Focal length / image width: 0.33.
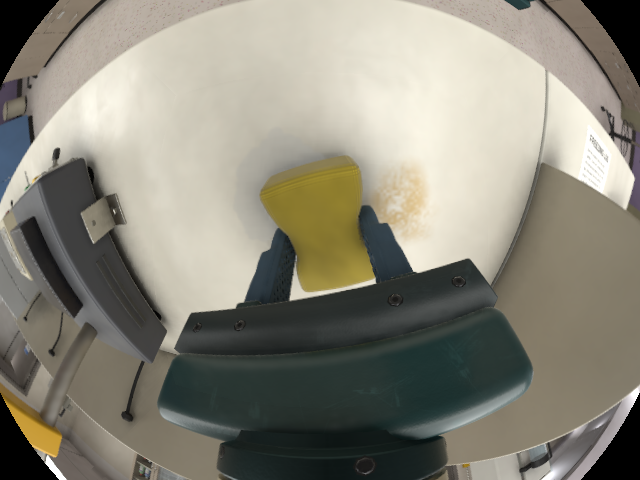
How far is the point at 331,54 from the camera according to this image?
96 millimetres

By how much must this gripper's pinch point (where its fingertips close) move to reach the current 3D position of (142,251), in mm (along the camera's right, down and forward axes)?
(-199, 22, 25)

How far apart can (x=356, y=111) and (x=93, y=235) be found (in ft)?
0.843

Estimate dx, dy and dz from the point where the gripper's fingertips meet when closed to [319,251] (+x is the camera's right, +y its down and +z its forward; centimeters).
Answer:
(-0.4, 1.6, -1.5)

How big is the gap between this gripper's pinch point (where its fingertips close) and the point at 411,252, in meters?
0.082

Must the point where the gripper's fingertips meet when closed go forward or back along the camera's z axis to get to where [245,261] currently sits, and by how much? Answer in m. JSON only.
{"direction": "forward", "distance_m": 0.029}

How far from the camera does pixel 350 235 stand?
0.434ft

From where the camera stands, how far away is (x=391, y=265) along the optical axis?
0.086 metres

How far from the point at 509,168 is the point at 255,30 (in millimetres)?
223

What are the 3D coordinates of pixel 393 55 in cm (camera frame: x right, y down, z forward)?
(4.7, -11.7, 9.4)

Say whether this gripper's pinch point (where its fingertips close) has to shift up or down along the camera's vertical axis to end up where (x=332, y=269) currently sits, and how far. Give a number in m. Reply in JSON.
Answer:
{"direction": "down", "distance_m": 0.029}

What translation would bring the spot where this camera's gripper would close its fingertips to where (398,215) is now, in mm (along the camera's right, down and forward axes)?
(56, -10, 4)

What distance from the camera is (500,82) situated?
90mm

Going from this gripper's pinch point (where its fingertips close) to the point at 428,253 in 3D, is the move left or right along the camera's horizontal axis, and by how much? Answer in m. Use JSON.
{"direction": "right", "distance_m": 0.094}

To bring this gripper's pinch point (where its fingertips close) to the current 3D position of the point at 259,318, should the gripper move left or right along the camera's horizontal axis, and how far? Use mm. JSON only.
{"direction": "left", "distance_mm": 24}

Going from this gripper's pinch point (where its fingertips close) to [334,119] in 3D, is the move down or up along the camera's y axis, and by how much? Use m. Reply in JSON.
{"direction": "up", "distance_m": 0.067}

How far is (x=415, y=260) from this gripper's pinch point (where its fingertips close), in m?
0.091

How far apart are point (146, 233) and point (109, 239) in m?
0.053

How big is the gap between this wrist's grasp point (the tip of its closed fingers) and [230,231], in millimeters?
78

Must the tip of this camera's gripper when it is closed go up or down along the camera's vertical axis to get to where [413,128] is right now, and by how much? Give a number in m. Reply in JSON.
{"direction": "up", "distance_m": 0.066}
